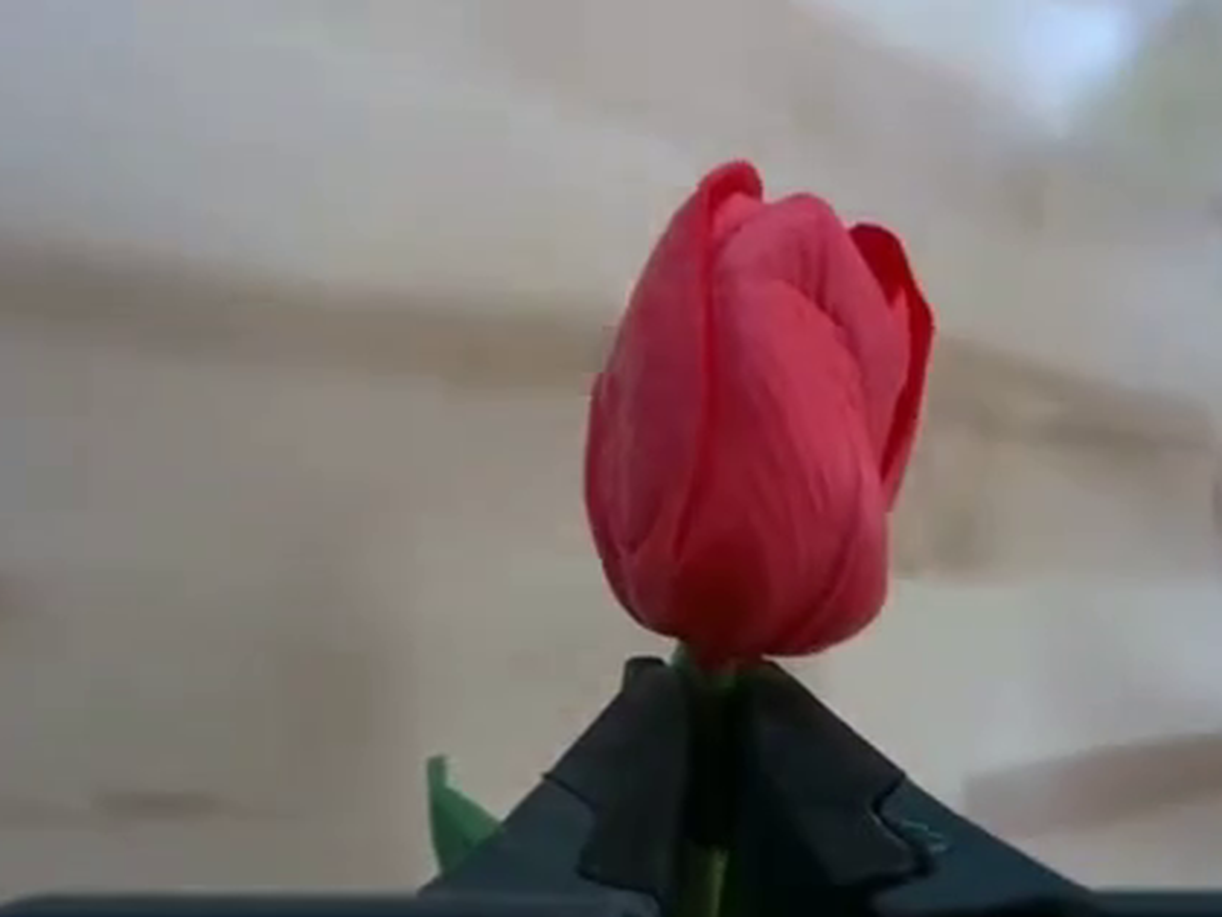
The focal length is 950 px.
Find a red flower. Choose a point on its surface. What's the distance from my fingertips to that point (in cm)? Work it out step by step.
Where the fingertips would meet: at (698, 697), depth ≈ 11.0 cm
Red flower: at (760, 382), depth ≈ 8.3 cm
Ahead = object depth − fingertip depth = 8.3 − 11.0 = -2.7 cm
Right of the fingertips ≈ 0.3 cm
Down from the fingertips ≈ -3.2 cm
Total distance = √(ahead² + right² + down²) = √((-2.7)² + 0.3² + (-3.2)²) = 4.2 cm
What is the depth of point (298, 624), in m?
0.14
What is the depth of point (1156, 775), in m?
0.26
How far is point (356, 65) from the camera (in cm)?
15.3
